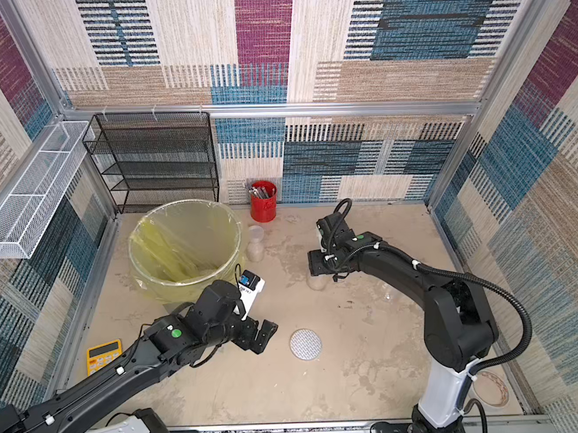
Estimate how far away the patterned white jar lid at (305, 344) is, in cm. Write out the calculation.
Actual size ≈ 8.3 cm
Edge pixels: (305, 328), (305, 360)
Size in the image = 360 - 328 = 32 px
Focal length ≈ 330 px
Depth = focal length · actual size / size in the image = 330 · 8.3 / 32 = 85.6 cm
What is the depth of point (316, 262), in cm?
86.5
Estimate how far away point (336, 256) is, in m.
0.727
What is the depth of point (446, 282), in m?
0.534
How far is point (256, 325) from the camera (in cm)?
65.6
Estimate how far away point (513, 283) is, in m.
0.885
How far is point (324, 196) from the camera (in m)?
1.255
